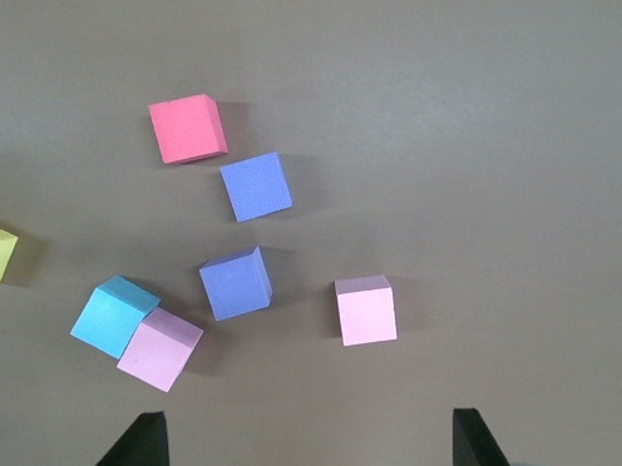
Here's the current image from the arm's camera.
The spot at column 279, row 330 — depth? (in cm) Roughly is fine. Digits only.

60

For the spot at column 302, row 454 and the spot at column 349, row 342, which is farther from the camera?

spot at column 302, row 454

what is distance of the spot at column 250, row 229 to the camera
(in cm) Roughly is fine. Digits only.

58

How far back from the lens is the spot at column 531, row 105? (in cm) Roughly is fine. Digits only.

55

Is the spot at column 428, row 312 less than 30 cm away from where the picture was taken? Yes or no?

No

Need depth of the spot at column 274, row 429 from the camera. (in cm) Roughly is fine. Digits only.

62

